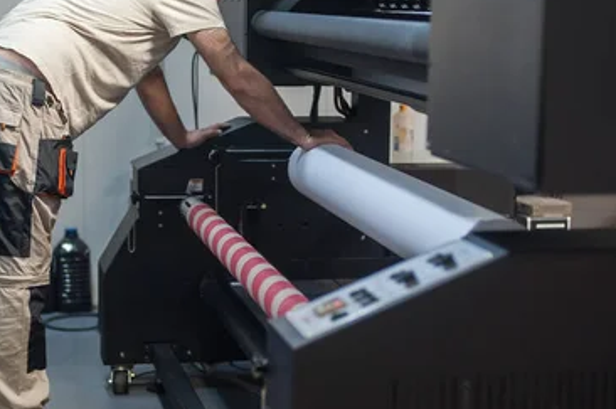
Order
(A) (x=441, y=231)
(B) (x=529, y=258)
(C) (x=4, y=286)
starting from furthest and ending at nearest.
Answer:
(C) (x=4, y=286) → (A) (x=441, y=231) → (B) (x=529, y=258)

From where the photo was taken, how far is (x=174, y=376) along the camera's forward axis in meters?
3.60

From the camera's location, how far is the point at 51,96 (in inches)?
127

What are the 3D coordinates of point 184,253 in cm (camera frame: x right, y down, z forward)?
(-37, 15, 379)

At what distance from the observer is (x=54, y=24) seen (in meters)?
3.26

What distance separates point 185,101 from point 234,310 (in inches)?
64.7

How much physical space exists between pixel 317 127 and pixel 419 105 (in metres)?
1.30

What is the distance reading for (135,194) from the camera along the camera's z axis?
3760 millimetres

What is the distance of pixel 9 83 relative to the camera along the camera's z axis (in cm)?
315

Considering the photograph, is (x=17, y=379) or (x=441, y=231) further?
(x=17, y=379)

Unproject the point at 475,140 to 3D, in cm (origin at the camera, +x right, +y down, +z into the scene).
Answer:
(21, -8, 161)

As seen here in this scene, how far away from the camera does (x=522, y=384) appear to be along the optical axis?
1610 mm

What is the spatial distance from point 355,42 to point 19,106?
3.56ft

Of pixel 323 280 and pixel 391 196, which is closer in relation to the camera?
pixel 391 196

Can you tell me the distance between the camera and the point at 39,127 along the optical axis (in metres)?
3.19

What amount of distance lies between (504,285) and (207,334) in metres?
2.37

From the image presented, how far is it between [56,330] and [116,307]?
36.7 inches

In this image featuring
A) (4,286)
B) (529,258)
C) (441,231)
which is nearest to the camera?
(529,258)

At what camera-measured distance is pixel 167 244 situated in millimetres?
3778

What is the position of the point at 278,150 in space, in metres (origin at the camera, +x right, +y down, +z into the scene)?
(-0.09, -0.16, 3.76)

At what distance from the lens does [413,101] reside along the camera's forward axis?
8.06ft

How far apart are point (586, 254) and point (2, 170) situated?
193 cm

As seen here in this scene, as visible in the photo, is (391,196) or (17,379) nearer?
(391,196)
